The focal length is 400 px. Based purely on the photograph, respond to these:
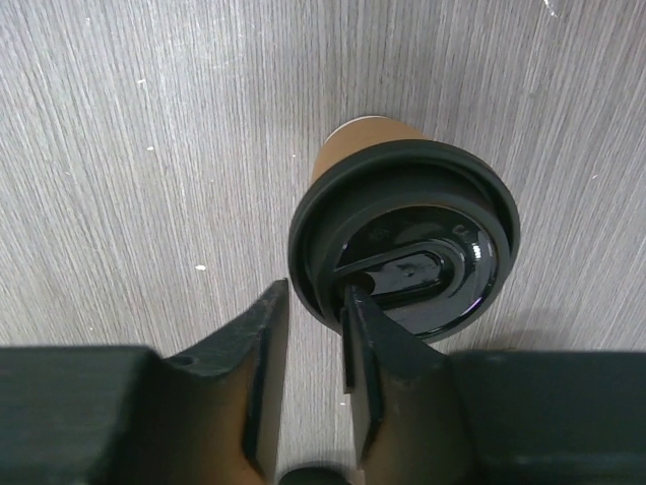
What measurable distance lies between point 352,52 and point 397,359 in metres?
0.170

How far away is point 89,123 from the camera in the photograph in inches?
8.16

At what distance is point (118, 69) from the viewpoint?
19.5 cm

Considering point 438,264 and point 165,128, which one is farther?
point 165,128

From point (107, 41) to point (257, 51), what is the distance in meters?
0.071

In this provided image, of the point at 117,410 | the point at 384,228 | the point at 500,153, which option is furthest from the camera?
the point at 500,153

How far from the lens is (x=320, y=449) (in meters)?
0.371

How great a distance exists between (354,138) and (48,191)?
180mm

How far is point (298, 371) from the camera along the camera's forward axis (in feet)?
1.031

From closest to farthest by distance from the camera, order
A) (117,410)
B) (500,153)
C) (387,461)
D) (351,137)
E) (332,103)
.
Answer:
(117,410), (387,461), (351,137), (332,103), (500,153)

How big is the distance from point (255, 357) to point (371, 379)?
2.5cm

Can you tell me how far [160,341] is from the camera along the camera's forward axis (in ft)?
0.947

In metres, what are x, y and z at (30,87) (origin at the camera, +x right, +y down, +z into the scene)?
(-0.146, -0.077, 0.197)

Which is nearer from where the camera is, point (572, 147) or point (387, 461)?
point (387, 461)

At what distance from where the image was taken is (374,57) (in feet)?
0.657

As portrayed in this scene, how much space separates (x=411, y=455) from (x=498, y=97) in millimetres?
212

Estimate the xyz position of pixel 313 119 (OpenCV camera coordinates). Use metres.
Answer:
(-0.005, -0.066, 0.214)

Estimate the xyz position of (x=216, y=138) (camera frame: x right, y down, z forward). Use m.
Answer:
(-0.058, -0.056, 0.216)

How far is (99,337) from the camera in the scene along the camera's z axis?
28.2 cm

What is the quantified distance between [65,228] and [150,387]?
0.244 m

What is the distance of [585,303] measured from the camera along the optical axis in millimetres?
298

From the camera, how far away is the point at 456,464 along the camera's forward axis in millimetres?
35

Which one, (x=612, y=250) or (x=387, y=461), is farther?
(x=612, y=250)
